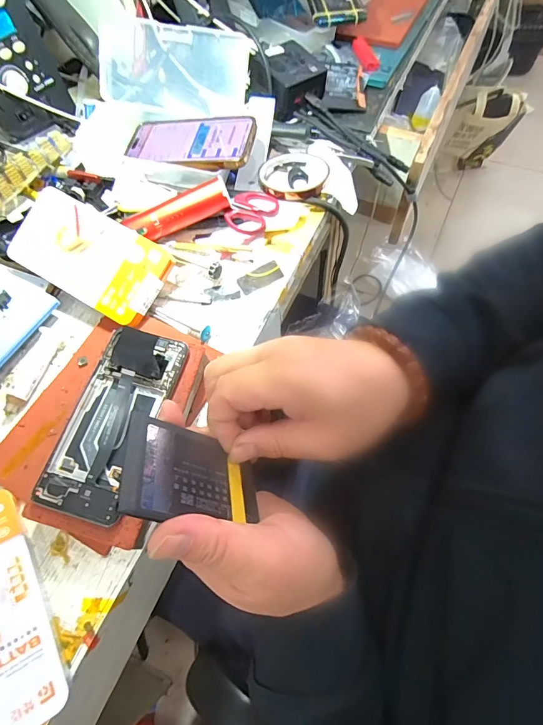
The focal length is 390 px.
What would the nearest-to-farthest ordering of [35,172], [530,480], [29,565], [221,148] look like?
[530,480]
[29,565]
[221,148]
[35,172]

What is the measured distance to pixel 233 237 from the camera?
0.456 metres

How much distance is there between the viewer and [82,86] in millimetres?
599

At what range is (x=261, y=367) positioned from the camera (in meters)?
0.233

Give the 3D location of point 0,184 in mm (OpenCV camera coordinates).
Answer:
(-361, -237, 518)

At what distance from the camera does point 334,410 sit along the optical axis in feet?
0.738

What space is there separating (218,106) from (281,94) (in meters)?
0.127

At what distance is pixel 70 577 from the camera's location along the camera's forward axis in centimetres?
31.6

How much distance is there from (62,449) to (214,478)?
0.552 ft

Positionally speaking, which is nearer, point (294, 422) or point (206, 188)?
point (294, 422)

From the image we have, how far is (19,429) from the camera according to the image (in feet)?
1.211

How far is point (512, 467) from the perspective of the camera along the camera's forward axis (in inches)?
7.52

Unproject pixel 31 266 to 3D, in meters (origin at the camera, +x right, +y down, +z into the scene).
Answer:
(-0.258, -0.103, 0.418)

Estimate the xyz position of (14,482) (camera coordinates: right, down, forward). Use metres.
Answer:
(-0.228, 0.106, 0.345)

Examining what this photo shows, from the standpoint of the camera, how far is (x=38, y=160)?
0.526 metres

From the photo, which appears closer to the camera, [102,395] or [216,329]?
[102,395]

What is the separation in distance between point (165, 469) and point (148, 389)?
144 millimetres

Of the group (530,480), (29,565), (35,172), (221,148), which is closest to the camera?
(530,480)

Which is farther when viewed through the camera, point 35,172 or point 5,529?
point 35,172

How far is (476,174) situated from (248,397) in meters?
1.751

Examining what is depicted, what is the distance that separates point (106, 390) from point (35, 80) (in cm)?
47.3

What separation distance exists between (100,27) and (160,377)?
578 mm

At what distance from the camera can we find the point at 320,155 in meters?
0.505
